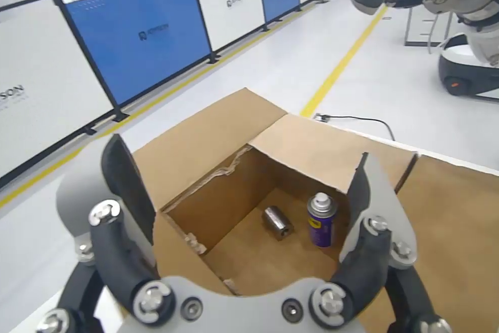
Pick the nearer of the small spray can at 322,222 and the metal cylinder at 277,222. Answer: The small spray can, it seems.
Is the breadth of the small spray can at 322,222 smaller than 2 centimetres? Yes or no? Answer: No.
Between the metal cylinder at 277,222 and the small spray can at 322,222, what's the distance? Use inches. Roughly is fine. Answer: Around 4 inches, point to point.
